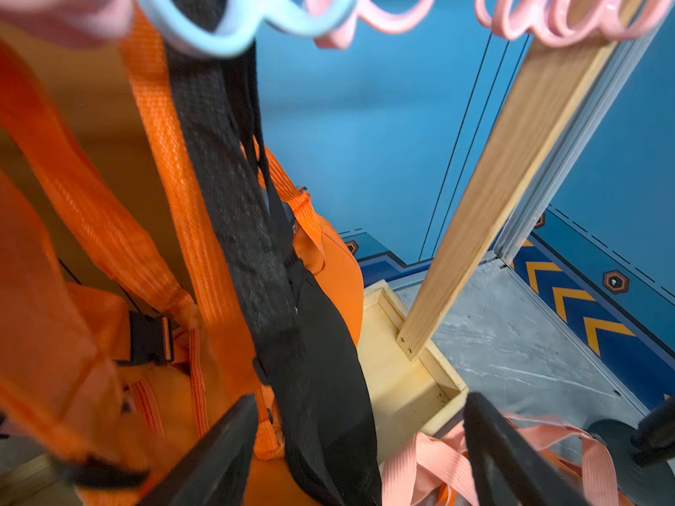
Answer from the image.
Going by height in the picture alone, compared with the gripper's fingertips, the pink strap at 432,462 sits lower.
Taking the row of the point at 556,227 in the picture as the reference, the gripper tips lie below it.
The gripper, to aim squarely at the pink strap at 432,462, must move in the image down.
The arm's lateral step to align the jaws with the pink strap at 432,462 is 9 centimeters right.
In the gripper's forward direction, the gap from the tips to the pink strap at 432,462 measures 15 centimeters.
